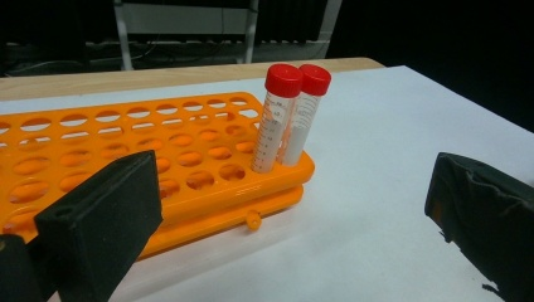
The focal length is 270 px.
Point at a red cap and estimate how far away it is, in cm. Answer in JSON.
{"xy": [284, 74], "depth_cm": 15.0}
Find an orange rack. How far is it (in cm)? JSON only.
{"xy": [59, 144], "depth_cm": 18.3}
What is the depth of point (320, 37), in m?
2.602
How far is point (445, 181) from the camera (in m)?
0.077
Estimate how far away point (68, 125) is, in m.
0.212
